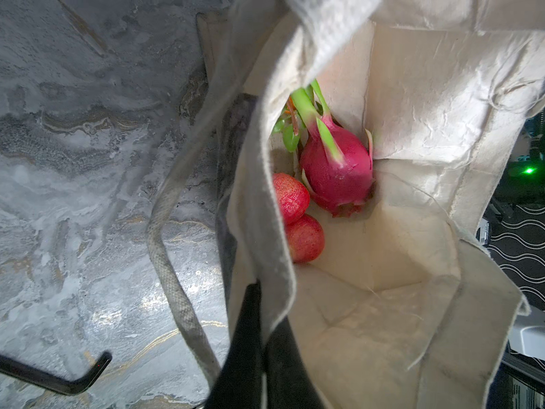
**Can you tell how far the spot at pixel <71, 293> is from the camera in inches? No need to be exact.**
9 in

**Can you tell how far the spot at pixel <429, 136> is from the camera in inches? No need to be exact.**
9 in

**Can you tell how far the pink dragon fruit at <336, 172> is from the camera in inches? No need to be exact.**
10 in

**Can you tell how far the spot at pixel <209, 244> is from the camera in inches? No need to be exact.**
11 in

